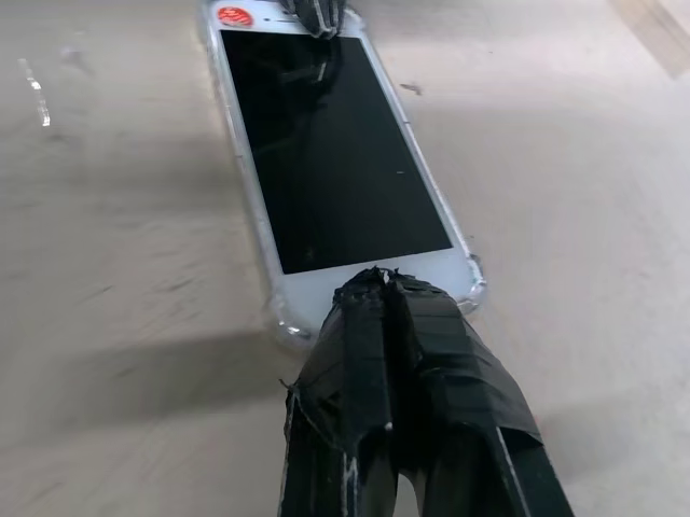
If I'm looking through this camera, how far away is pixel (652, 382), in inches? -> It's about 5.0 inches away.
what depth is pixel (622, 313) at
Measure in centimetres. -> It's roughly 13.6 centimetres from the lens.
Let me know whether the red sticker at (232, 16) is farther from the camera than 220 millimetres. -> No
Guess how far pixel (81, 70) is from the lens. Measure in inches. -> Roughly 4.7 inches.
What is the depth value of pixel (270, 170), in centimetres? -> About 11.5 centimetres.
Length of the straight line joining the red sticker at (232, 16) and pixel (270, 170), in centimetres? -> 6.1 centimetres or so.
